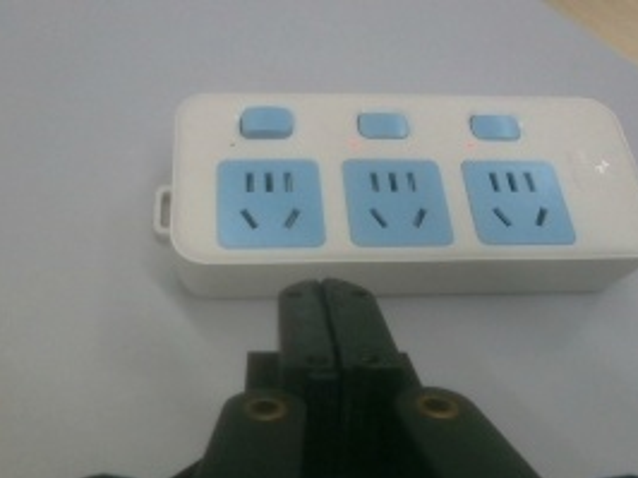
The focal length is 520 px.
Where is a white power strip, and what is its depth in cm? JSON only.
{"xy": [408, 195], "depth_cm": 17.6}
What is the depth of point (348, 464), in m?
0.081
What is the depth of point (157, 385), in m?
0.175
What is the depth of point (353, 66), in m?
0.242
